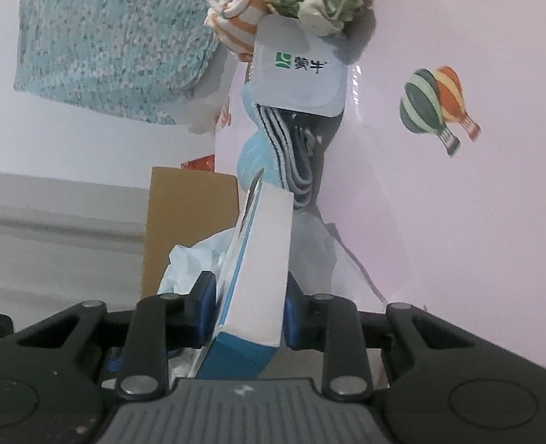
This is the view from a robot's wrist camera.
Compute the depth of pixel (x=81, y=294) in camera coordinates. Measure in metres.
Somewhere near 1.729 metres.
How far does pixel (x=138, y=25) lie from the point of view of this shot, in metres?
I'd say 1.430 metres.
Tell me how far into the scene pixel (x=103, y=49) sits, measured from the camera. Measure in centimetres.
Pixel (x=103, y=49) sits about 146.8 centimetres away.
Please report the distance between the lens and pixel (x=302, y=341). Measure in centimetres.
Roughly 9.4 centimetres from the viewpoint.
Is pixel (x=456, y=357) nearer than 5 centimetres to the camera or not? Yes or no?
no
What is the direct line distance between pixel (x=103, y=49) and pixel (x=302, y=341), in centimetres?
~184.2 centimetres
